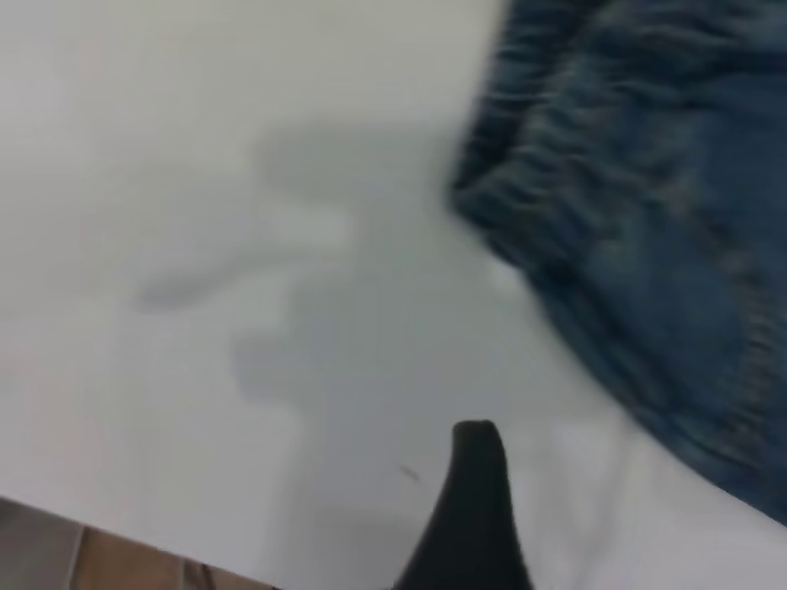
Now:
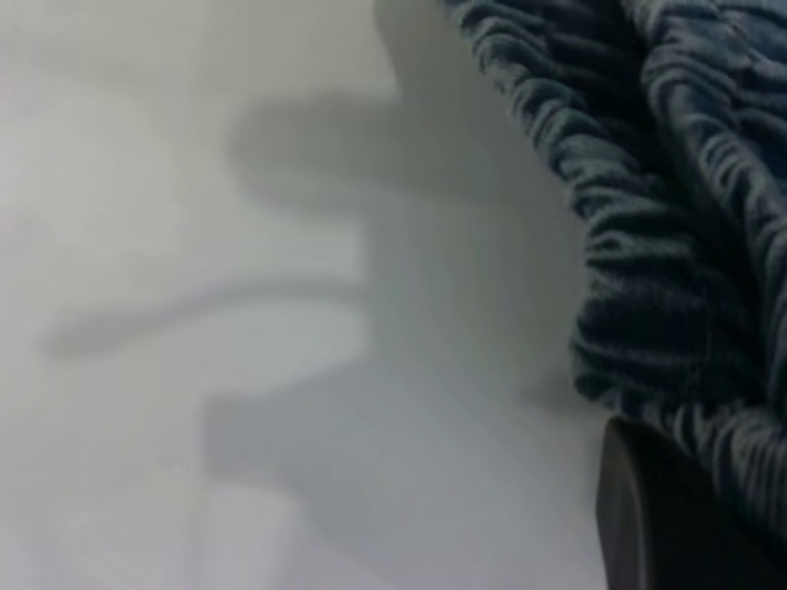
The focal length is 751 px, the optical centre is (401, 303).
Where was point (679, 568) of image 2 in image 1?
on the gripper
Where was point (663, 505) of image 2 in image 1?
on the gripper
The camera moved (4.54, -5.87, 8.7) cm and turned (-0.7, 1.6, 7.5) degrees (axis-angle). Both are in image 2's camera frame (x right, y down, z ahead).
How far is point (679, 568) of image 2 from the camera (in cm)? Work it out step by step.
Match in image 1: it moves with the camera, so can't triangulate
Depth by eye: about 8.5 cm
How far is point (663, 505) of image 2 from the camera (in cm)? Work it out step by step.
Match in image 1: it moves with the camera, so can't triangulate
Depth by eye: about 9.9 cm
